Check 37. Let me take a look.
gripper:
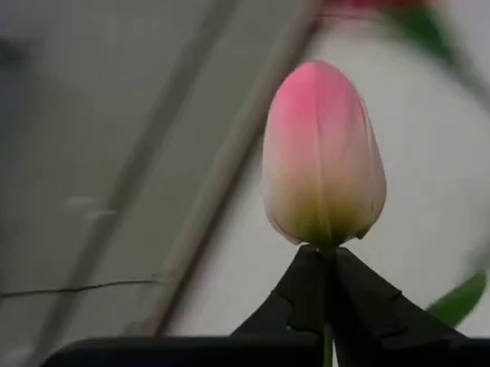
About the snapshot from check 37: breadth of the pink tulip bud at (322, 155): 3.3 centimetres
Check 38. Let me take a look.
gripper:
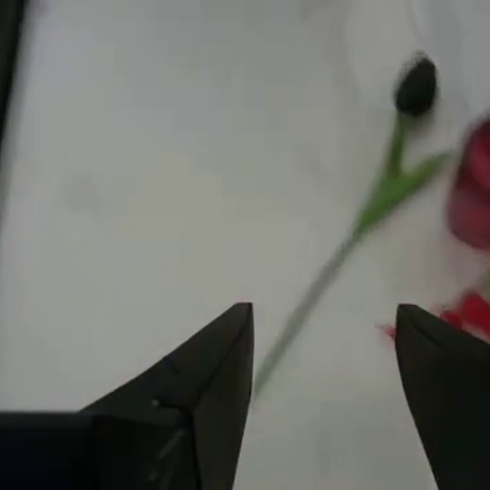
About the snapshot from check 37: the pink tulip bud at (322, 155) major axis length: 5.4 centimetres
